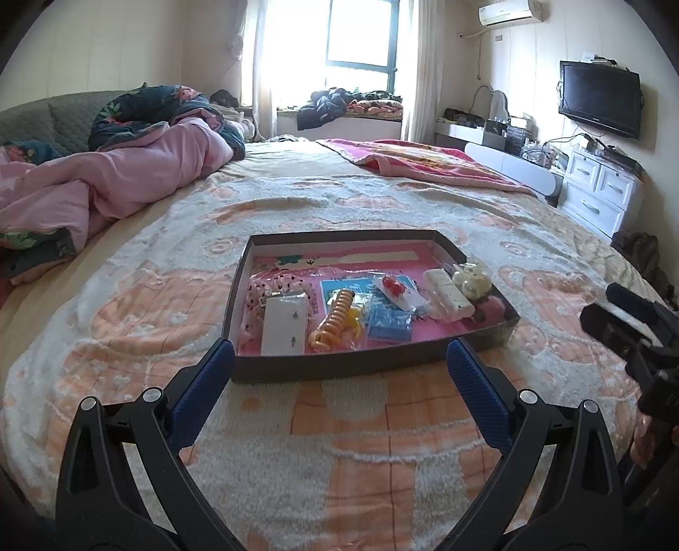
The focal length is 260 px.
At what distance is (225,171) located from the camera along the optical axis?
0.882m

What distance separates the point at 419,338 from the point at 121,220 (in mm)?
738

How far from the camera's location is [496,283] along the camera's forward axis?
35.7 cm

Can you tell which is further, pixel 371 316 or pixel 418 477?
pixel 371 316

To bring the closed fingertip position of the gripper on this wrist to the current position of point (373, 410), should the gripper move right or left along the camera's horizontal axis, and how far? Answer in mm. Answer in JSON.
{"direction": "right", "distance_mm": 28}

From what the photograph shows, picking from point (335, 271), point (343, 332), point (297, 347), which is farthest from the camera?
point (335, 271)

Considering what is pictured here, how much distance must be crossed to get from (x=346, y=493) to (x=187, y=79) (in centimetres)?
328.9

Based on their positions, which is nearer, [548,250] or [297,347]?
[297,347]

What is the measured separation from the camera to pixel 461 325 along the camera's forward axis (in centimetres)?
27.7

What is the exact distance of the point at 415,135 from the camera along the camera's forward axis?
8.375ft

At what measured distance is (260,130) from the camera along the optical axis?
226.6 cm

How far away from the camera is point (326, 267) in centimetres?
37.2

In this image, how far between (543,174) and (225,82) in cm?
300.0

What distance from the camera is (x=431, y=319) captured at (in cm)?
28.6

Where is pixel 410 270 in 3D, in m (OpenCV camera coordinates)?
(0.105, 0.001, 0.375)

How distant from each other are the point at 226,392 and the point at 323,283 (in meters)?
0.185

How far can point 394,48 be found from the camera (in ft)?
8.189

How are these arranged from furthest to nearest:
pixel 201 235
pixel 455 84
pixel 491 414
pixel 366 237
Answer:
pixel 455 84, pixel 201 235, pixel 366 237, pixel 491 414

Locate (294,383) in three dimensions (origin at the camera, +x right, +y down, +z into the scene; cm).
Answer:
(-3.8, 9.9, 21.1)

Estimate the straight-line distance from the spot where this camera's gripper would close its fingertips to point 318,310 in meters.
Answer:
0.165

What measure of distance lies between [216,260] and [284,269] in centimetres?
12.4

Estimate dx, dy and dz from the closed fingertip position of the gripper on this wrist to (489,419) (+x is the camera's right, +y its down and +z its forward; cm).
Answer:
(5.1, 1.5, -6.4)

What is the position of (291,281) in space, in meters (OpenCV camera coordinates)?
(-0.054, 0.013, 0.295)

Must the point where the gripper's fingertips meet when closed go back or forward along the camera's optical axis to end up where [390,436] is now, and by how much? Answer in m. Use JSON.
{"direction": "forward", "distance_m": 0.040}

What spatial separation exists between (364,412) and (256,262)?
26.5 centimetres

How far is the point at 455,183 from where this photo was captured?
2.722 ft

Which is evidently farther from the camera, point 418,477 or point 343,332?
point 343,332
